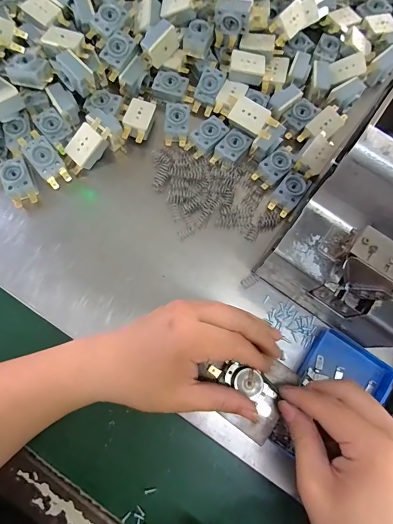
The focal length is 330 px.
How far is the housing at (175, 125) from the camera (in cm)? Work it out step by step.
Edges: (173, 103), (169, 146)
Real size ~ 4.7 cm
Size in the image = sqrt((173 - 169)**2 + (146 - 103)**2) = 43 px
Depth = focal length * real size / size in the image = 330 * 4.7 / 43 = 36.1 cm
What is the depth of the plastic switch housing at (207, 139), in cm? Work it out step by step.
Edges: (223, 122), (193, 156)
Real size ~ 4.9 cm
Size in the image = sqrt((223 - 193)**2 + (156 - 122)**2) = 45 px
Depth = focal length * real size / size in the image = 330 * 4.9 / 45 = 35.9 cm
